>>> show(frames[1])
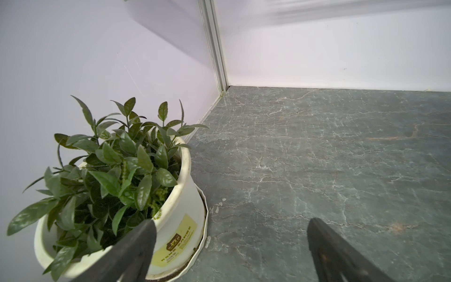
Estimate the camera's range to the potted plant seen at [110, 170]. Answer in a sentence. The camera is 144 millimetres from the potted plant seen at [110, 170].
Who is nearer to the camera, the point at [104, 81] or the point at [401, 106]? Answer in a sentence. The point at [104, 81] is closer to the camera.
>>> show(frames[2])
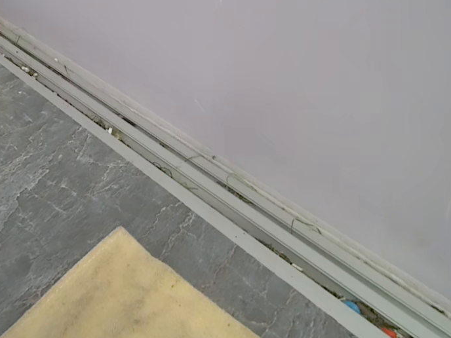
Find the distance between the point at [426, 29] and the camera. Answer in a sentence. I'd say 236 millimetres.
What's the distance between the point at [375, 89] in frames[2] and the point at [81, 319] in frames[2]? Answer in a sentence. My estimate is 194 millimetres.
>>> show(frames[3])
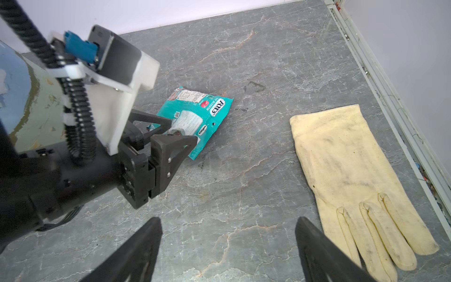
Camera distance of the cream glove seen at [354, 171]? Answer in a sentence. The cream glove seen at [354, 171] sits about 256 millimetres away.
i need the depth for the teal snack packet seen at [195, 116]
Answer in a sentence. The depth is 287 millimetres.
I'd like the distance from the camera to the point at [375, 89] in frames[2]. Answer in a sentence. It's 266 millimetres away.
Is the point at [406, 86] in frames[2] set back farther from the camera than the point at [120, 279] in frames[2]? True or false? True.
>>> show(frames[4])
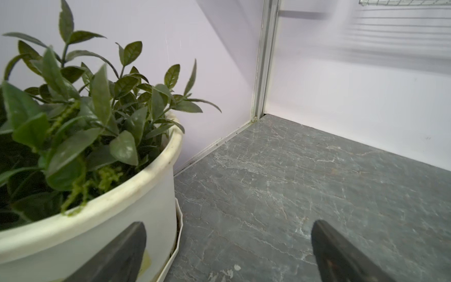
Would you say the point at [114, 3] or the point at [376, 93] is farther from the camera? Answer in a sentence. The point at [376, 93] is the farther one.
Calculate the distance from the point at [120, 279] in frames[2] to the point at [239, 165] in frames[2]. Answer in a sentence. They're about 164 millimetres apart.
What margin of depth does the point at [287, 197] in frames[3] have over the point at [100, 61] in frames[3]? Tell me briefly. Approximately 146 millimetres.
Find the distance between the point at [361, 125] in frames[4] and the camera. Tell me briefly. Somewhere near 441 millimetres.
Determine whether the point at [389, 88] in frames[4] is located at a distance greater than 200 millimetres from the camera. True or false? True.
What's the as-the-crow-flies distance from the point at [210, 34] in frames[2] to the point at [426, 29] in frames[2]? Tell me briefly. Roughly 135 millimetres in a straight line.
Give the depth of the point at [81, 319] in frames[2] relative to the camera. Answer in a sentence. The depth is 200 millimetres.
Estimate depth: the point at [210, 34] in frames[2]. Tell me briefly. Estimated at 316 millimetres.
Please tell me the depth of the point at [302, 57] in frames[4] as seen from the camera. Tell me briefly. Roughly 467 millimetres from the viewpoint.
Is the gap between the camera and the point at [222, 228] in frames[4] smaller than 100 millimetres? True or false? False.
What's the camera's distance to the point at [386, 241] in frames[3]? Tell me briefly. About 211 millimetres.
